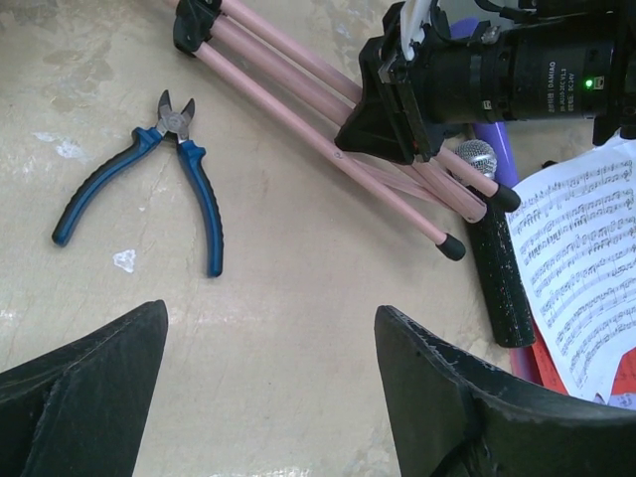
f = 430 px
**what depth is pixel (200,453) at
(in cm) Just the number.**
31.1

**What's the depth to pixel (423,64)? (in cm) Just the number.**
28.9

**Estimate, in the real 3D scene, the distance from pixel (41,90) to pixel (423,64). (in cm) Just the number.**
27.5

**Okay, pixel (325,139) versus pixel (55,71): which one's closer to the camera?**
pixel (55,71)

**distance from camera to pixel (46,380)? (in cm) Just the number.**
7.6

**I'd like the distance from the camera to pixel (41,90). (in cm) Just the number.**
30.3

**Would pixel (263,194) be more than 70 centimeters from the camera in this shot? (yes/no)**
No

